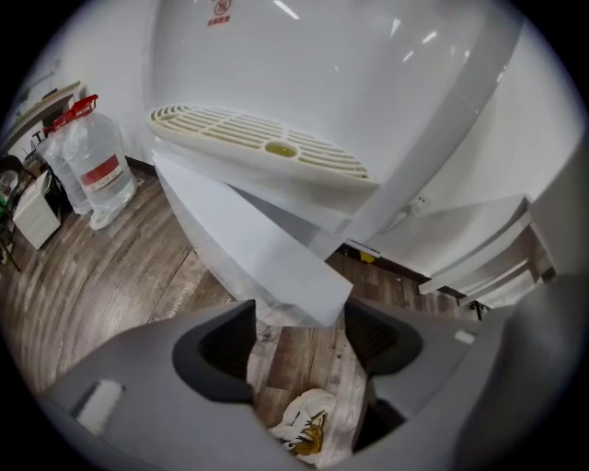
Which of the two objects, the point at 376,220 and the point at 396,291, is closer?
the point at 376,220

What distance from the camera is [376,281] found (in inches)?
22.90

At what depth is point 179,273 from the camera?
14.44 inches

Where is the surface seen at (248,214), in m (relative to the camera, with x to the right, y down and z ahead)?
(-0.031, -0.012, 0.087)

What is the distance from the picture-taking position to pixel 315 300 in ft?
0.26

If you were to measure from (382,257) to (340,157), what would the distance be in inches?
24.93

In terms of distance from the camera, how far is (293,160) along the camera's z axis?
0.223ft

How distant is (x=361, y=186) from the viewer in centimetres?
7.6

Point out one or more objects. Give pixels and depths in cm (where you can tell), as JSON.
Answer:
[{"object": "flat white door panel", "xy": [266, 263], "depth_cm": 8.0}, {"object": "tray", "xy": [262, 144]}]

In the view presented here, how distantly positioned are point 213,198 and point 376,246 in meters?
0.61

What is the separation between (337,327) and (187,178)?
0.55 meters

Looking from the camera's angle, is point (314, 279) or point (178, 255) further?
point (178, 255)

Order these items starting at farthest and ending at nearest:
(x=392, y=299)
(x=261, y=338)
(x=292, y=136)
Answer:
(x=392, y=299) → (x=261, y=338) → (x=292, y=136)

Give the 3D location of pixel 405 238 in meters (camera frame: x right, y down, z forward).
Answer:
(0.431, 0.021, 0.466)

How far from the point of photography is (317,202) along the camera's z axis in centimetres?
9.7

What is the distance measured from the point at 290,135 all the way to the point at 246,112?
0.05 meters

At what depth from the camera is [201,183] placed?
0.284 feet

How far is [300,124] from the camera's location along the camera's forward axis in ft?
0.28
